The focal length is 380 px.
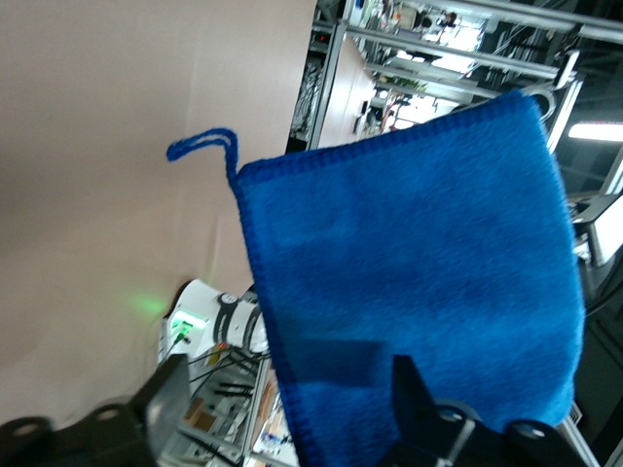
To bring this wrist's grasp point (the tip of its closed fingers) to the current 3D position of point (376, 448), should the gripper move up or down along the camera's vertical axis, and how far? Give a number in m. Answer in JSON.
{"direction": "down", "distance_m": 0.023}

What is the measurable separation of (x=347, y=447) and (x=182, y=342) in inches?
33.27

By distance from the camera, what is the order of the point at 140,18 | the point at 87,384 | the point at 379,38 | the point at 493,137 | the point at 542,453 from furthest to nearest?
the point at 379,38
the point at 87,384
the point at 140,18
the point at 493,137
the point at 542,453

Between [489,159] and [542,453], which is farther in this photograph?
[489,159]

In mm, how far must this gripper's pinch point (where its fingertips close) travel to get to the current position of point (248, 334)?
765

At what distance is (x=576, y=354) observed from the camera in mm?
157

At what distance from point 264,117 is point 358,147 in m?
1.048

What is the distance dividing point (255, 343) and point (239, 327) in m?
0.055

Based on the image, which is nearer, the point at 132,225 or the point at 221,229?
the point at 132,225

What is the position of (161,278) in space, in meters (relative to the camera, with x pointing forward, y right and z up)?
(0.816, -0.333, -0.089)

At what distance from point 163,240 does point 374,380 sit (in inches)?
28.08

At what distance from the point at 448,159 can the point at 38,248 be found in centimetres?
53.1

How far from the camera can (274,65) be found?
110.6 cm

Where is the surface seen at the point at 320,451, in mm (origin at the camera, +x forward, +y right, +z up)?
(152, 3, -87)

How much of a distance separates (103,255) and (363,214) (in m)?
0.586

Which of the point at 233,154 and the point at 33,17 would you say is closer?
the point at 233,154

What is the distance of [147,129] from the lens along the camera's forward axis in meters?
0.632

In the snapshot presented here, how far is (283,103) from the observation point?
4.214 feet

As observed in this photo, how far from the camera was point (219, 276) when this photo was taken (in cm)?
116.8

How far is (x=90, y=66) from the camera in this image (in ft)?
1.594

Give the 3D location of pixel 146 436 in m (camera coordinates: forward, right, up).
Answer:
(0.114, -0.051, -0.061)

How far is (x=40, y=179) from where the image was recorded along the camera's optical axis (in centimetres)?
46.3

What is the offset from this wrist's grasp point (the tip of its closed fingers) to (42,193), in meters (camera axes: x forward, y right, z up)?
(0.307, -0.333, 0.118)

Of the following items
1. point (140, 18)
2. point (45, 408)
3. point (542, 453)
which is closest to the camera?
point (542, 453)

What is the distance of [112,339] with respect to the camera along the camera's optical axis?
705mm

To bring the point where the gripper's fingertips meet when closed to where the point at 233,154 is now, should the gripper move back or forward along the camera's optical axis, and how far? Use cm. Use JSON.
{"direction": "forward", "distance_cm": 3.0}

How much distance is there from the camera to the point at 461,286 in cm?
15.8
